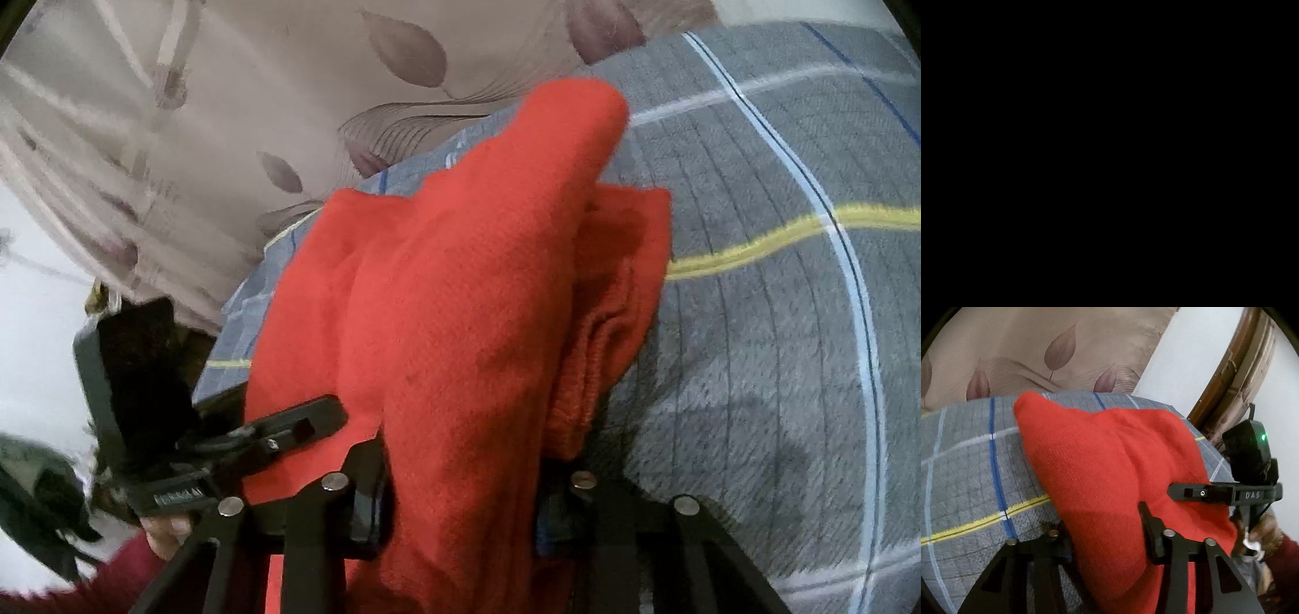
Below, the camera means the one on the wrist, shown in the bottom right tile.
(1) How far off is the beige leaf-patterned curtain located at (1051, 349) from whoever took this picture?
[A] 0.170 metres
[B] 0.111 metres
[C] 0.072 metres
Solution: [A] 0.170 metres
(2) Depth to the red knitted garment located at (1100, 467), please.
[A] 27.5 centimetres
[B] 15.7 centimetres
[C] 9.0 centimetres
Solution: [C] 9.0 centimetres
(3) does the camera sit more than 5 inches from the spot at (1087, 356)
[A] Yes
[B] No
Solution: [A] Yes
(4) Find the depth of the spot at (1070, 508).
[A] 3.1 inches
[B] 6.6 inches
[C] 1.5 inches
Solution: [A] 3.1 inches
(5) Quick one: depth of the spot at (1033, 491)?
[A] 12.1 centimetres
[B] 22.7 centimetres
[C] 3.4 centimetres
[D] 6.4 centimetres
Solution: [A] 12.1 centimetres
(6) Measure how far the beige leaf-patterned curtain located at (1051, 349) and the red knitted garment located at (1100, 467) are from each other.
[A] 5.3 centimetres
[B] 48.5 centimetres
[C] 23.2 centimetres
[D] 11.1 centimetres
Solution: [C] 23.2 centimetres
